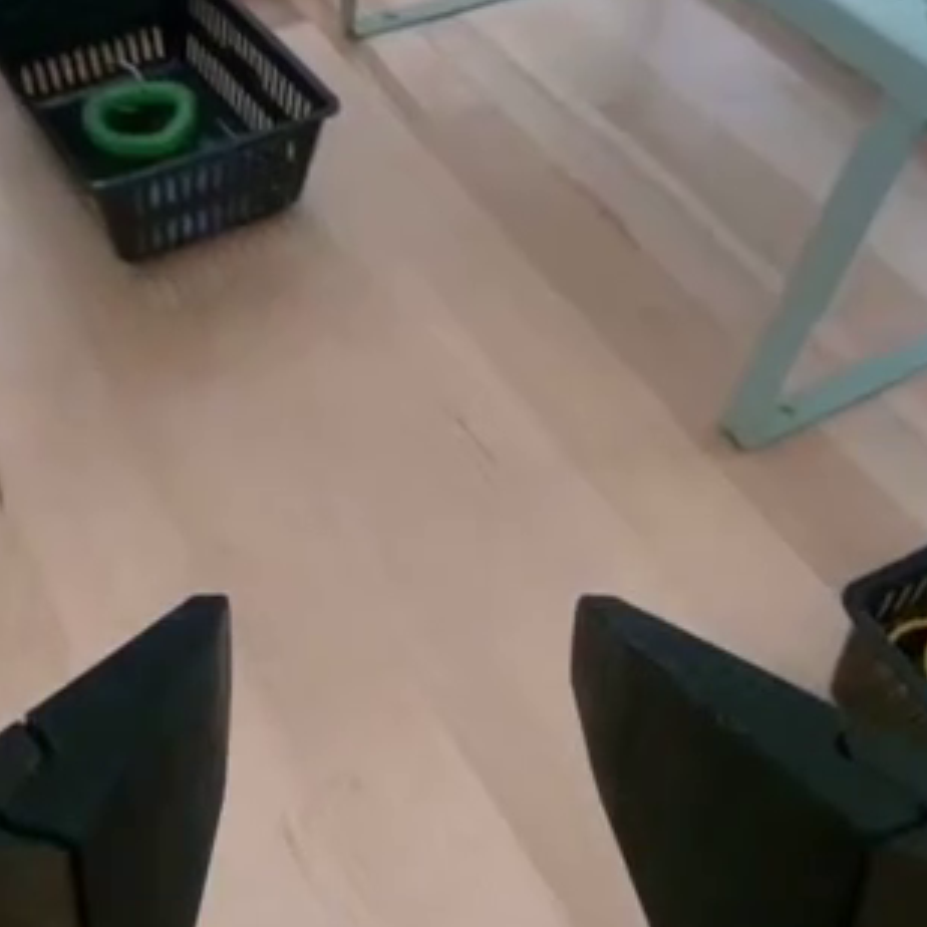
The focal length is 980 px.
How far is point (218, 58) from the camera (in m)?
0.46
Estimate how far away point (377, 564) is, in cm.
33.2
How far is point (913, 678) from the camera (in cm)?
25.4
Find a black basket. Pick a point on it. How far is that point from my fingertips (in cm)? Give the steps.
Where the fingertips would meet: at (419, 639), depth ≈ 10.9 cm
Black basket: at (130, 16), depth ≈ 47.9 cm
Ahead = object depth − fingertip depth = 47.9 − 10.9 = 37.0 cm
Right of the fingertips ≈ -10.6 cm
Down from the fingertips ≈ -24.3 cm
Distance = √(ahead² + right² + down²) = √(37.0² + (-10.6)² + (-24.3)²) = 45.5 cm
